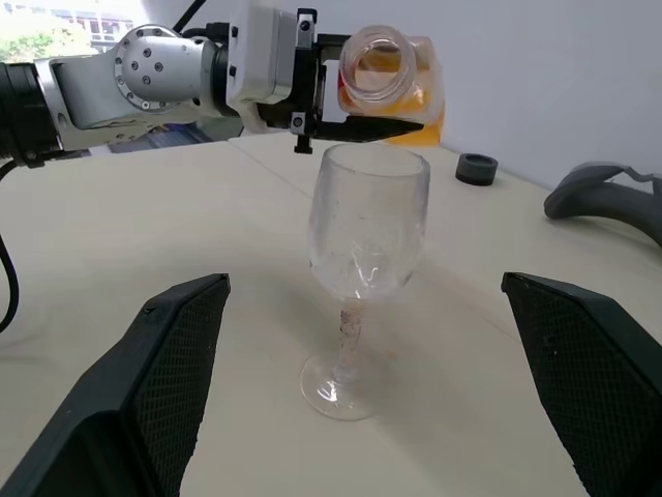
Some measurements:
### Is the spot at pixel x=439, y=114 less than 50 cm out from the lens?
yes

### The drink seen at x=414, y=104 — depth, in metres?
I'd say 0.232 m.

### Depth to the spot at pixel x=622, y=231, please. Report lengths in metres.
About 0.491 m from the camera.

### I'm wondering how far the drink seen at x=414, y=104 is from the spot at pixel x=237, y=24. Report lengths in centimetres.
Estimated: 10.4 cm.

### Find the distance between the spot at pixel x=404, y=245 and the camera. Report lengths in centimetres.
Its depth is about 21.5 cm.

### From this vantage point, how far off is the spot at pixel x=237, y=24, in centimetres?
About 20.5 cm.

